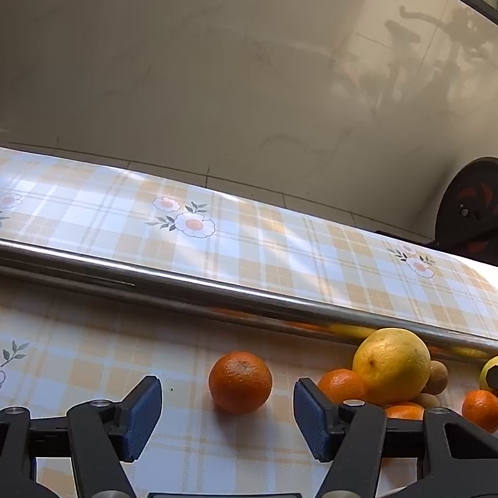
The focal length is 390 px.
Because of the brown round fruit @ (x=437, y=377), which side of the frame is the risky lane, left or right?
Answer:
right
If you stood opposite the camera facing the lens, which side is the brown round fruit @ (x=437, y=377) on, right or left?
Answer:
left
